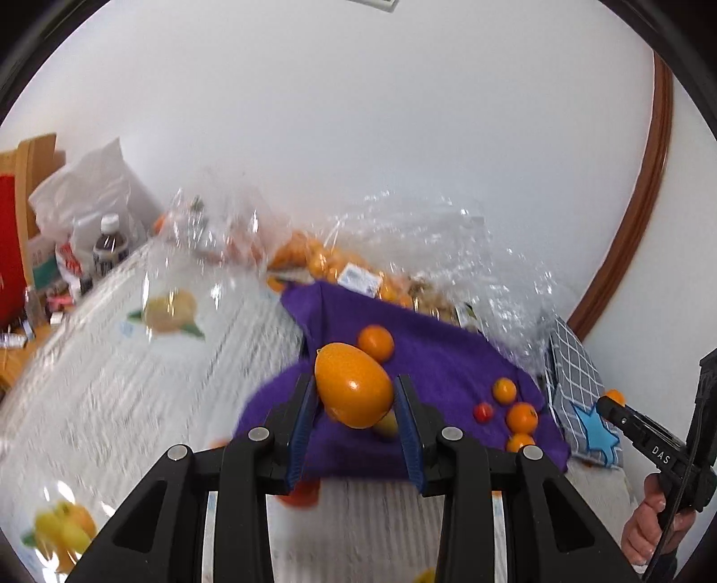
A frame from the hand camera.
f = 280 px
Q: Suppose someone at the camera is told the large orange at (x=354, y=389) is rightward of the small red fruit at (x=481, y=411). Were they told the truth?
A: no
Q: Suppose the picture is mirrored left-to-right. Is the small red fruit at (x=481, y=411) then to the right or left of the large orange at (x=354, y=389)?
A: left
